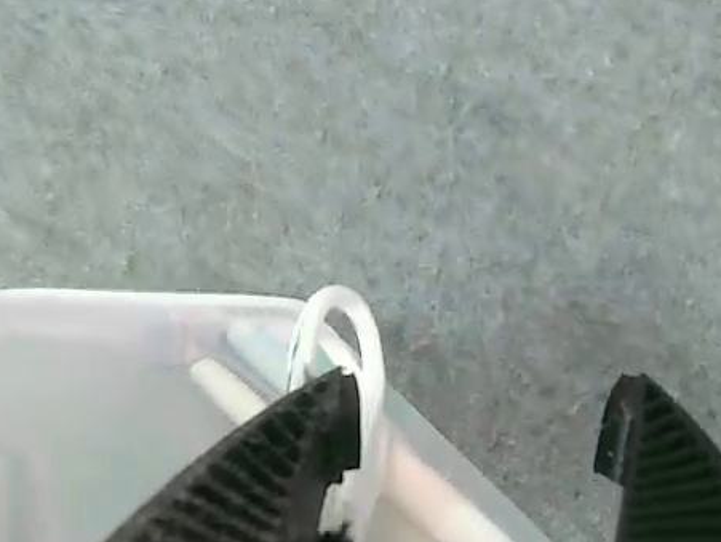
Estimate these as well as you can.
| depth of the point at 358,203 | 290 mm |
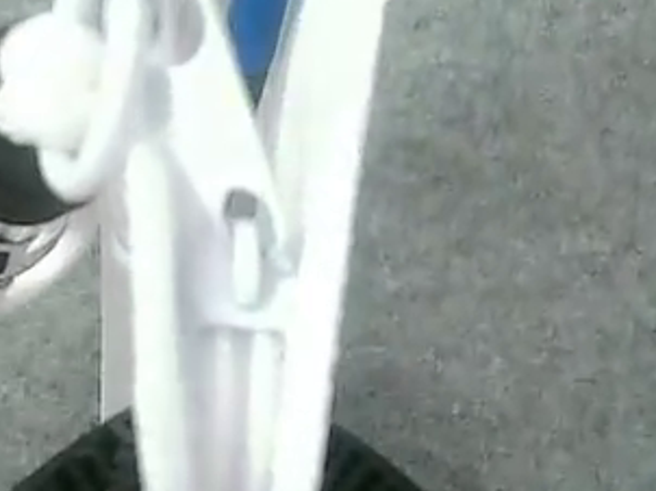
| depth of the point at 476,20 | 326 mm |
